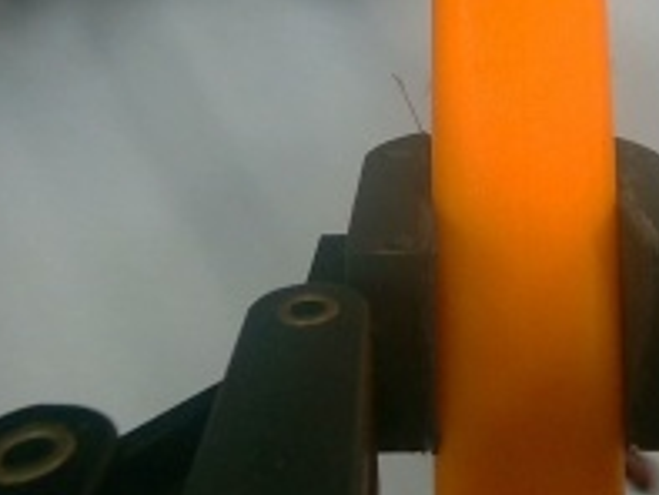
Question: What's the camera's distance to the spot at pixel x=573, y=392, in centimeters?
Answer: Approximately 7.5 centimeters.

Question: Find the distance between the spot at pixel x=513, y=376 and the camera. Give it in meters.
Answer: The camera is 0.075 meters from the spot at pixel x=513, y=376.

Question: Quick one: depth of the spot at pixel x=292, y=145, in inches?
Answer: Estimated at 8.2 inches.

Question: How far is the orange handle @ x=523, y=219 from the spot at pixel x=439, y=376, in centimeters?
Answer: Best guess: 1.9 centimeters.

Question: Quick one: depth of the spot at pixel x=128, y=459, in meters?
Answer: Roughly 0.069 meters from the viewpoint.

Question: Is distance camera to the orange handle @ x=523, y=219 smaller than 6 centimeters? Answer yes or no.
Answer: no

